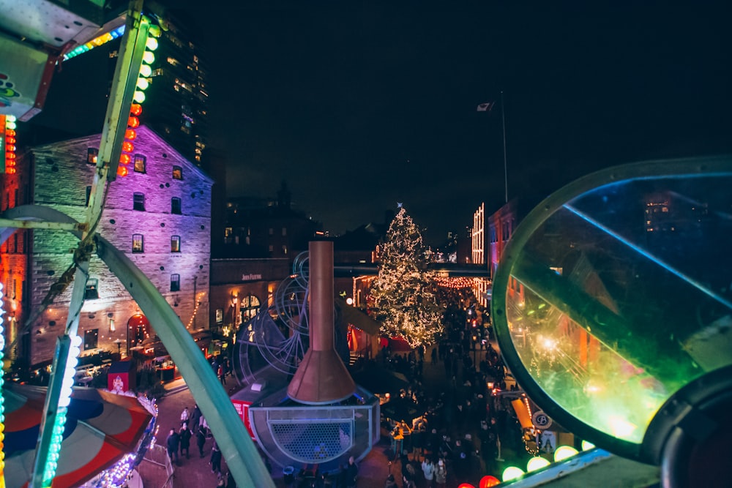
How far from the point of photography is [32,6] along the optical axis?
250 centimetres

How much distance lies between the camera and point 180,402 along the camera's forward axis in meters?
16.9

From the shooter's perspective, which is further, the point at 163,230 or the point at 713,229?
the point at 163,230

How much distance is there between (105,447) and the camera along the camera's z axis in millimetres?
7820

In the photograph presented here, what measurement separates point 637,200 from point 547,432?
39.3 ft

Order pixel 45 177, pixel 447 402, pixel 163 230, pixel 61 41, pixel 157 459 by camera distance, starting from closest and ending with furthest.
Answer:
pixel 61 41, pixel 157 459, pixel 447 402, pixel 45 177, pixel 163 230

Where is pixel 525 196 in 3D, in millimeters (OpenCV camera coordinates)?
(10760, -3201, 24141)

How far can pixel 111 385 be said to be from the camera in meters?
15.6

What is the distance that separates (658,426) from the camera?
1957 millimetres

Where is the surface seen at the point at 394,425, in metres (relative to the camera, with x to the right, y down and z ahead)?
(1.05, 6.79, 13.42)

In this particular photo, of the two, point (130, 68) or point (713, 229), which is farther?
point (130, 68)

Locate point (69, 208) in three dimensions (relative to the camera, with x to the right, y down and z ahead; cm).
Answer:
(-1753, -207, 2119)

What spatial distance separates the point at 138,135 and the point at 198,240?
8.56 meters

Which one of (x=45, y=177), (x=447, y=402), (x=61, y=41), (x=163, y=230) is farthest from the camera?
(x=163, y=230)

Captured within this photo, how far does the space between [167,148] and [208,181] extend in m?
4.29

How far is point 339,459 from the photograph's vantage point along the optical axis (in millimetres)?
11883

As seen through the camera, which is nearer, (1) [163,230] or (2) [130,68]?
(2) [130,68]

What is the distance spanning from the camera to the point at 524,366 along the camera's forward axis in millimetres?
2484

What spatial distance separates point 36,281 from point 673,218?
27086 millimetres

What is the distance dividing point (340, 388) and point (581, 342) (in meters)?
10.7

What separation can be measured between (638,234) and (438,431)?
12.4m

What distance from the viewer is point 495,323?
2.53 metres

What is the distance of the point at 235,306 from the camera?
30.9 meters
